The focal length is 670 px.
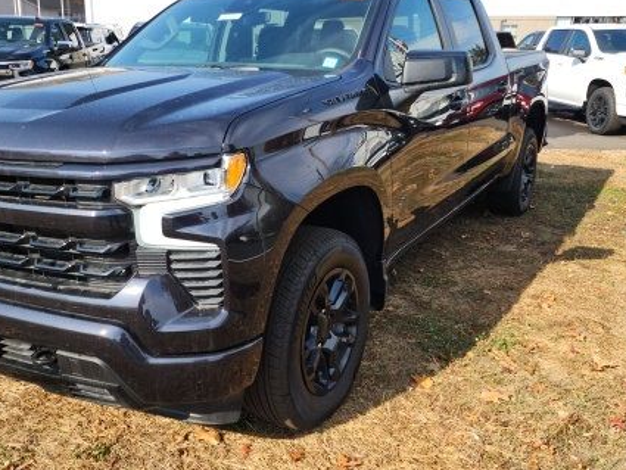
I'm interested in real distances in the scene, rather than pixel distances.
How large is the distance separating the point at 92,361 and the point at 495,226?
447cm

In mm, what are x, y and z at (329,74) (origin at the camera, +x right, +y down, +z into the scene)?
(70, -701, 2908)

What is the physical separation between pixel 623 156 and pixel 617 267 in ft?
16.7

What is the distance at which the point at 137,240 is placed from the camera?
208 cm

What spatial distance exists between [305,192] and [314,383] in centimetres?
82

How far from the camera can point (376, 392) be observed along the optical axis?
3.21 meters

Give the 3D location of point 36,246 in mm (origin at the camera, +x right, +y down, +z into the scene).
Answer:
(-906, 39, 2149)

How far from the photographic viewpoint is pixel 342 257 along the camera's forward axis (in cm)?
273

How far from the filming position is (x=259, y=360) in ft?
7.76

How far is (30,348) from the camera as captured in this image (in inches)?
87.6

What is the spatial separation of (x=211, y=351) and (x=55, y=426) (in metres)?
1.13

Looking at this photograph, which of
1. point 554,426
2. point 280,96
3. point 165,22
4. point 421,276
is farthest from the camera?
point 421,276

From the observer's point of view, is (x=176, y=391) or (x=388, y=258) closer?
(x=176, y=391)

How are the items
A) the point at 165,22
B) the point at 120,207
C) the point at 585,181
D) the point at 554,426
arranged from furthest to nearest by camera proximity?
the point at 585,181 > the point at 165,22 > the point at 554,426 > the point at 120,207

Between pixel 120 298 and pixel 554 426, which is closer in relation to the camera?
pixel 120 298

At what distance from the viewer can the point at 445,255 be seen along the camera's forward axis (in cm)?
509

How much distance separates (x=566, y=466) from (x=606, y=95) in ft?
33.1

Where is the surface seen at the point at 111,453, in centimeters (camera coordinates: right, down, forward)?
(-81, 87, 269)

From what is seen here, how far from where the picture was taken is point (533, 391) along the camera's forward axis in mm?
3286

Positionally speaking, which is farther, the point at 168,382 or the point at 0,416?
the point at 0,416

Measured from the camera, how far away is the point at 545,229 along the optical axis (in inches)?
234

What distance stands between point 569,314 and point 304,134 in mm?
2423

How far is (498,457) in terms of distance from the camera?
9.16 ft
